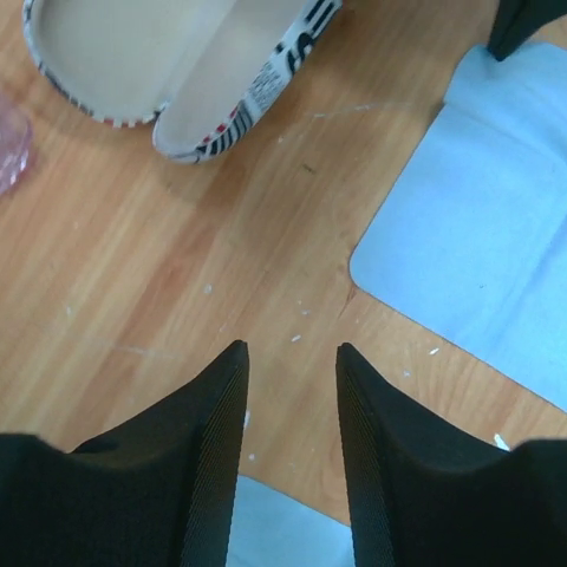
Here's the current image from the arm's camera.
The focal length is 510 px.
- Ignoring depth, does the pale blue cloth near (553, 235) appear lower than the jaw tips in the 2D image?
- No
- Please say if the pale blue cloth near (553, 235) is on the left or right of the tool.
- Right
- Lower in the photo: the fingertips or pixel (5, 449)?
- Pixel (5, 449)
